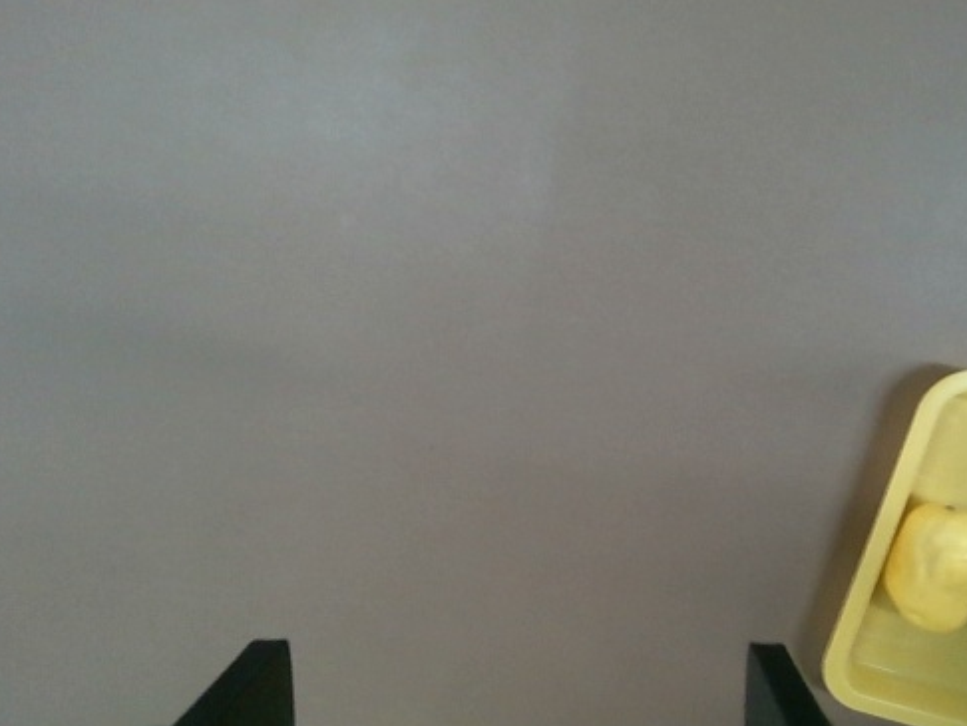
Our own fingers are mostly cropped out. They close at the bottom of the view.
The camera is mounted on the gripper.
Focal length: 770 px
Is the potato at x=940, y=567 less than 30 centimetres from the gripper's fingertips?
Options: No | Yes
No
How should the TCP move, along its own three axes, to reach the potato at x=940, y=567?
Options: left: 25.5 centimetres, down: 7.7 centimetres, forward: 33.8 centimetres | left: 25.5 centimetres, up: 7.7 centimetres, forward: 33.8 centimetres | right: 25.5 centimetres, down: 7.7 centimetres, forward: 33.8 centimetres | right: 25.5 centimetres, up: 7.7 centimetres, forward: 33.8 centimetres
right: 25.5 centimetres, down: 7.7 centimetres, forward: 33.8 centimetres
